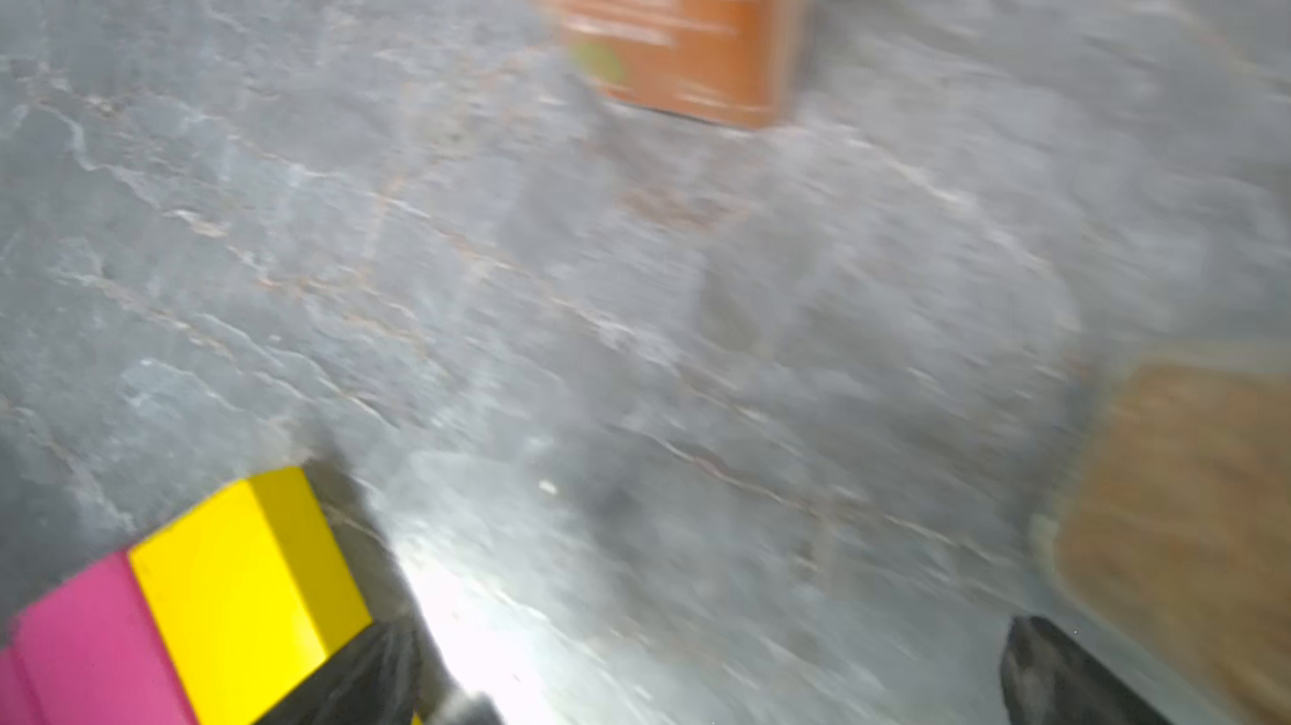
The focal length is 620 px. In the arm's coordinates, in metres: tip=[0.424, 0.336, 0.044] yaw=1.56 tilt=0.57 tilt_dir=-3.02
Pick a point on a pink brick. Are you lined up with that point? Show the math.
Pink brick: pixel (91, 650)
Where the gripper would land: (727, 580)
Gap right in the image ≈ -0.126 m
Gap up in the image ≈ -0.013 m
Image right, in the arm's axes = (cos(yaw), sin(yaw)) = (cos(1.56), sin(1.56)) = (0.011, 1.000)
Image up, in the arm's axes = (-sin(yaw), cos(yaw)) = (-1.000, 0.011)
Move = gap right × image right + gap up × image up = -0.126 × (0.011, 1.000) + (-0.013) × (-1.000, 0.011) = (0.012, -0.126) m
Target = tip + move = (0.424, 0.336) + (0.012, -0.126) = (0.436, 0.210) m
Distance to move = √(0.012² + (-0.126)²) = 0.127 m
Lined up (within 0.02 m)? 0.127 ≥ 0.02, so no
